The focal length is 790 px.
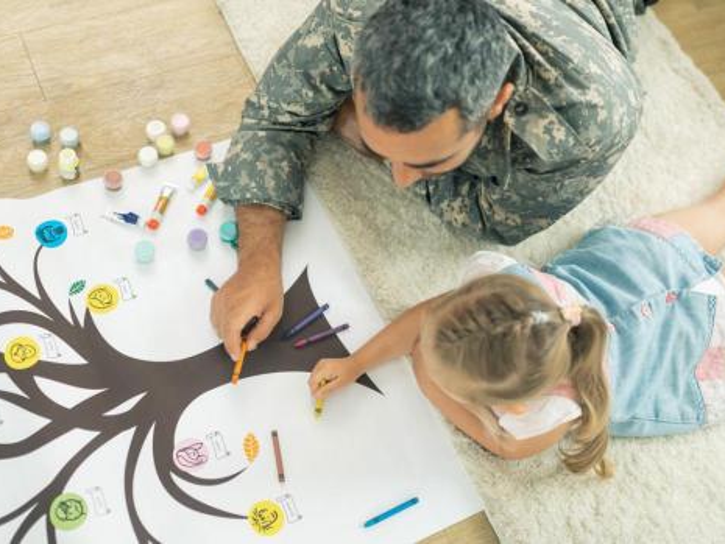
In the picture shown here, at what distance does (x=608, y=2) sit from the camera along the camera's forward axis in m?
1.31

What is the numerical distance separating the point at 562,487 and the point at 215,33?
1074 mm

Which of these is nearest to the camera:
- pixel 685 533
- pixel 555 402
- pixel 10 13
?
pixel 555 402

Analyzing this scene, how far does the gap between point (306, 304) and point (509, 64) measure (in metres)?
0.55

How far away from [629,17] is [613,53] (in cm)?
20

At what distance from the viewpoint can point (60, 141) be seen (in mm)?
1424

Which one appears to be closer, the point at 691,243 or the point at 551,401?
the point at 551,401

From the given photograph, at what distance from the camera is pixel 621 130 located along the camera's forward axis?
3.83 ft

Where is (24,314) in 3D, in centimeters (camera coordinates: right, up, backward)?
(-56, -7, -126)

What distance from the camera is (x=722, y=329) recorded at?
1.32 meters

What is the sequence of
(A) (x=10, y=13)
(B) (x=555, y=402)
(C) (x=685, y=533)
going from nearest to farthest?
(B) (x=555, y=402), (C) (x=685, y=533), (A) (x=10, y=13)

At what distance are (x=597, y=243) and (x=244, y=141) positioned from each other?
63 centimetres

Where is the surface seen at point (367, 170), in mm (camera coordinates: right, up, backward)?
(8, 192, -1491)

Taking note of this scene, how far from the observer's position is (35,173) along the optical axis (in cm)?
139

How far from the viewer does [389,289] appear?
1390 mm

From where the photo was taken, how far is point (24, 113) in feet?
4.73

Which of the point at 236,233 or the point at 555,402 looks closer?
the point at 555,402

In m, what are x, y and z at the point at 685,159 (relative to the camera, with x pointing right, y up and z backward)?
(0.64, 0.22, -1.59)

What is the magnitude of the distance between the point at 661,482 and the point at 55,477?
0.97 metres

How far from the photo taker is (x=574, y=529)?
1276 millimetres

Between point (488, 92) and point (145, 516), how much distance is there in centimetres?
78

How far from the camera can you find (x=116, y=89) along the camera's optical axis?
1.49 meters
